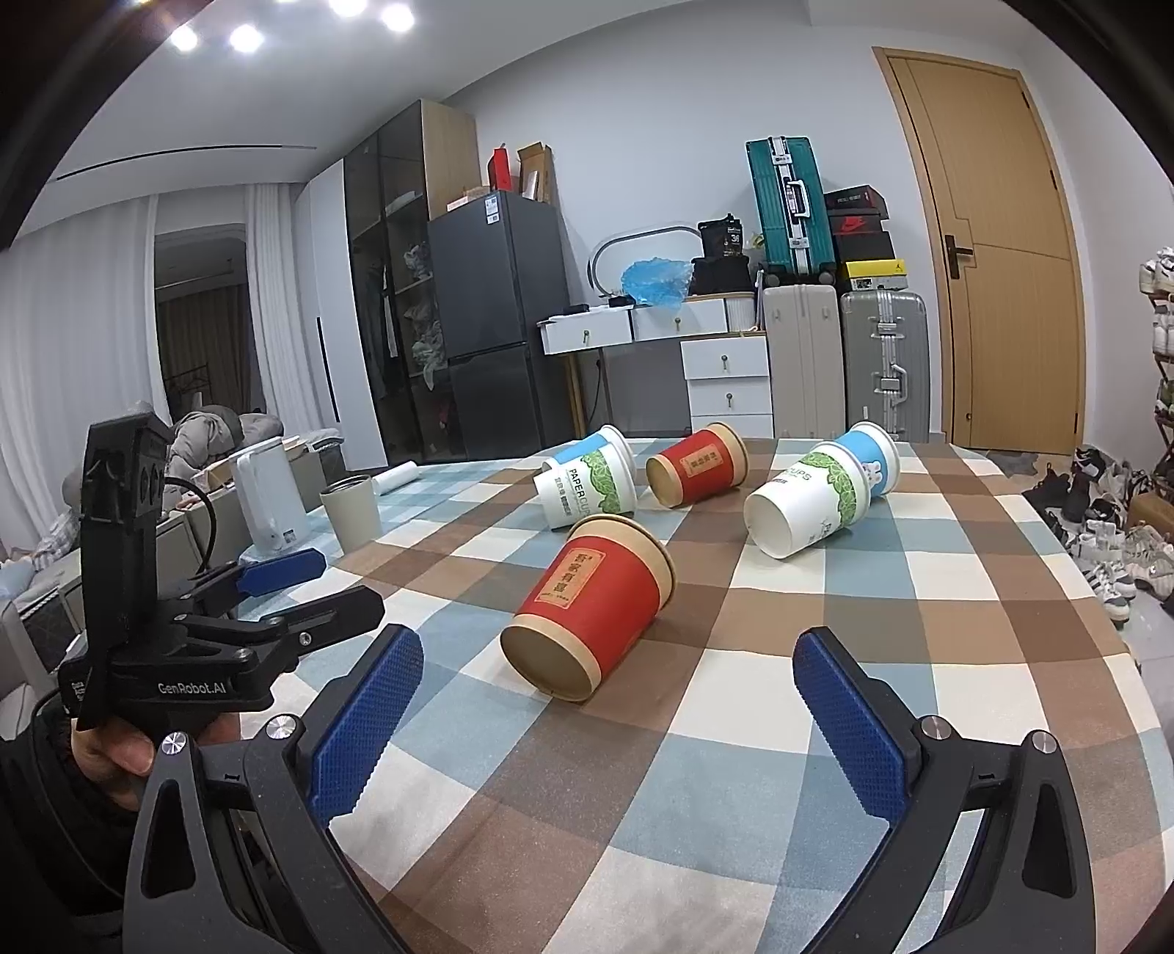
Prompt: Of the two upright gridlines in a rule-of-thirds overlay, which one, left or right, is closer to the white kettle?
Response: Left

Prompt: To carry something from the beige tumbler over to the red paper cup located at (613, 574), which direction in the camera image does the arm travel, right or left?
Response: Right

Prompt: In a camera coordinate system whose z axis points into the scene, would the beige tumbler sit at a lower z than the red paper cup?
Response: No

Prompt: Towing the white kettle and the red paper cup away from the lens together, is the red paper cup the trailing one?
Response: Yes

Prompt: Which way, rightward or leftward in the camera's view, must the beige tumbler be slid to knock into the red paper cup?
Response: Rightward

